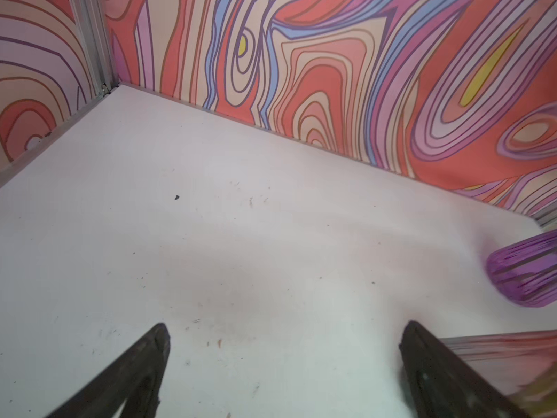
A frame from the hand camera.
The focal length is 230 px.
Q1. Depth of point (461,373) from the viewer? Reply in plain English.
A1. Relative to the camera, point (461,373) sits at a depth of 2.7 in.

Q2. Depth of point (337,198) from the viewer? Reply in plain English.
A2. Relative to the camera, point (337,198) sits at a depth of 18.3 in.

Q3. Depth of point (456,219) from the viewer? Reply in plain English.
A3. Relative to the camera, point (456,219) sits at a depth of 21.3 in.

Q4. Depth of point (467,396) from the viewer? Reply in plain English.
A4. Relative to the camera, point (467,396) sits at a depth of 2.5 in.

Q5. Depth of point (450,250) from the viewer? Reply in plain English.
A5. Relative to the camera, point (450,250) sits at a depth of 18.5 in.

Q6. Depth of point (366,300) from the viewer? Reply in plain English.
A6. Relative to the camera, point (366,300) sits at a depth of 13.7 in.

